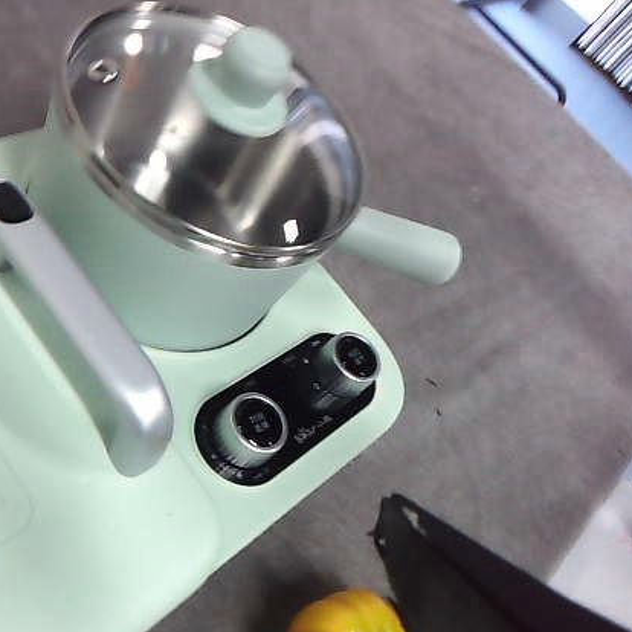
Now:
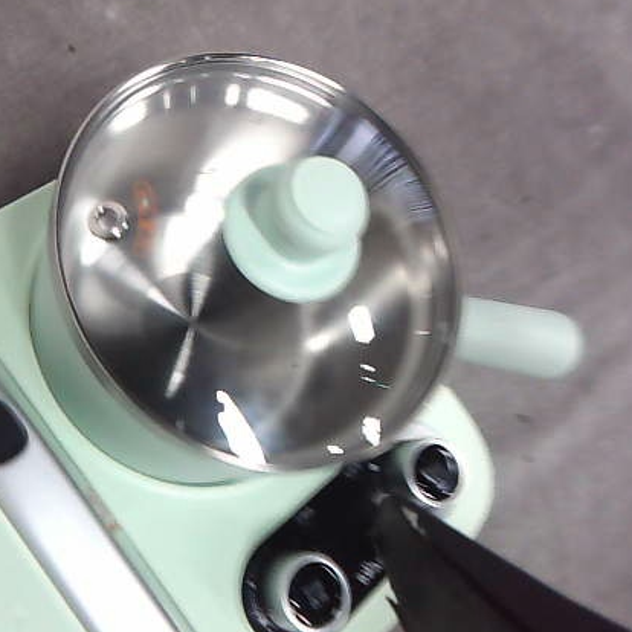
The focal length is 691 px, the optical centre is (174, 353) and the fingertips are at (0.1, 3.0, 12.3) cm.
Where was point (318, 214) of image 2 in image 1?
[259, 53]
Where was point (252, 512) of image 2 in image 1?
[204, 374]
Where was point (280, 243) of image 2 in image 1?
[231, 89]
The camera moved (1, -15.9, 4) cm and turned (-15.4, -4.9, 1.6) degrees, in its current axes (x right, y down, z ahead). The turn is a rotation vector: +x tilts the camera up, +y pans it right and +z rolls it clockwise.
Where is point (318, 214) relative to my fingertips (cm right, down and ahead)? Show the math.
In image 1: (259, 53)
Lens distortion: small
Without the rotation = (259, 53) rotated by (15.4, 4.9, -1.6) degrees = (328, -215)
Shift in y = -215 − 214 = -429 px
Pixels from centre = -215 − 353 = -568 px
Depth = (focal length × move down − pixels from centre × move ahead) / shift = (691 × (-15.9) − (-568) × 4) / (-429) = (-10986.9 − (-2272)) / (-429) = -8714.9 / (-429) = 20.3 cm
Right of the camera = (x − centre x) × depth / focal length = (318 − 174) × 20.3 / 691 = 4.2 cm
Down from the camera = (y − centre y) × depth / focal length = (214 − 353) × 20.3 / 691 = -4.1 cm
From the fingertips = (right, down, depth) − fingertips = (4.2, -4.1, 20.3) − (0.1, 3.0, 12.3) = (4.1, -7.1, 8.0) cm
Would closing now pinch that exact spot? no
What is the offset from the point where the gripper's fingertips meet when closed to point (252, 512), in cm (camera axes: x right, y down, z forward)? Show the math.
In image 1: (204, 374)
Lens distortion: small
Without the rotation = (204, 374) rotated by (15.4, 4.9, -1.6) degrees = (264, 183)
Shift in y = 183 − 512 = -329 px
Pixels from centre = 183 − 353 = -170 px
Depth = (focal length × move down − pixels from centre × move ahead) / shift = (691 × (-15.9) − (-170) × 4) / (-329) = (-10986.9 − (-680)) / (-329) = -10306.9 / (-329) = 31.3 cm
Right of the camera = (x − centre x) × depth / focal length = (252 − 174) × 31.3 / 691 = 3.5 cm
Down from the camera = (y − centre y) × depth / focal length = (512 − 353) × 31.3 / 691 = 7.2 cm
From the fingertips = (right, down, depth) − fingertips = (3.5, 7.2, 31.3) − (0.1, 3.0, 12.3) = (3.4, 4.2, 19.0) cm
Would closing now pinch that exact spot? no
